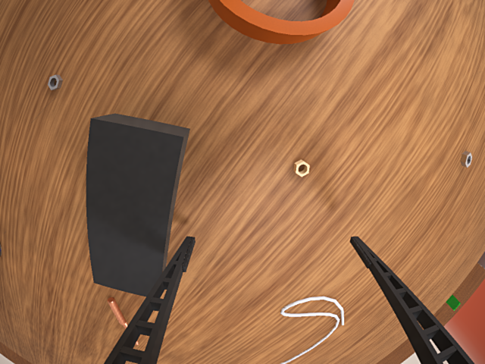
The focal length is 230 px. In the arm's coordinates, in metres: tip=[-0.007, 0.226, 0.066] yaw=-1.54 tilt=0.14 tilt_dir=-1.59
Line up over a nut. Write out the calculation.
Nut: pixel (304, 171)
Where the gripper would land: (269, 224)
Gap right in the image ≈ 0.022 m
Gap up in the image ≈ 0.042 m
Image right, in the arm's axes = (cos(yaw), sin(yaw)) = (cos(-1.54), sin(-1.54)) = (0.031, -1.000)
Image up, in the arm's axes = (-sin(yaw), cos(yaw)) = (1.000, 0.031)
Move = gap right × image right + gap up × image up = 0.022 × (0.031, -1.000) + 0.042 × (1.000, 0.031) = (0.043, -0.021) m
New position = tip + move = (-0.007, 0.226) + (0.043, -0.021) = (0.036, 0.205) m
Distance to move = √(0.043² + (-0.021)²) = 0.048 m
Lined up already (within 0.02 m)? 0.048 ≥ 0.02, so no
